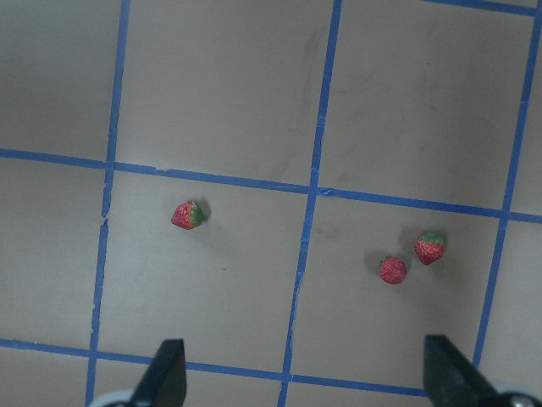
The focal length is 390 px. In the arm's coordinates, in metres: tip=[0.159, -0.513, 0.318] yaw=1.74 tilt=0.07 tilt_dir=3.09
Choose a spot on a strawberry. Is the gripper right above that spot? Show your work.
Strawberry: pixel (429, 245)
Going straight down, the gripper lands at: (281, 242)
Error right in the image ~ 0.170 m
Error up in the image ~ -0.003 m
Image right, in the arm's axes = (cos(yaw), sin(yaw)) = (cos(1.74), sin(1.74)) = (-0.168, 0.986)
Image up, in the arm's axes = (-sin(yaw), cos(yaw)) = (-0.986, -0.168)
Move = error right * image right + error up * image up = 0.170 * (-0.168, 0.986) + (-0.003) * (-0.986, -0.168) = (-0.026, 0.168) m
Goal = tip + move = (0.159, -0.513) + (-0.026, 0.168) = (0.133, -0.345) m
Length of the move = sqrt((-0.026)**2 + 0.168**2) = 0.170 m
Lined up (within 0.02 m)? 0.170 >= 0.02, so no
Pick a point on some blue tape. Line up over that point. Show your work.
Blue tape: pixel (123, 167)
Going straight down, the gripper lands at: (281, 242)
Error right in the image ~ -0.186 m
Error up in the image ~ 0.095 m
Image right, in the arm's axes = (cos(yaw), sin(yaw)) = (cos(1.74), sin(1.74)) = (-0.168, 0.986)
Image up, in the arm's axes = (-sin(yaw), cos(yaw)) = (-0.986, -0.168)
Move = error right * image right + error up * image up = -0.186 * (-0.168, 0.986) + 0.095 * (-0.986, -0.168) = (-0.062, -0.199) m
Goal = tip + move = (0.159, -0.513) + (-0.062, -0.199) = (0.097, -0.712) m
Length of the move = sqrt((-0.062)**2 + (-0.199)**2) = 0.208 m
Already lined up (within 0.02 m)? 0.208 >= 0.02, so no
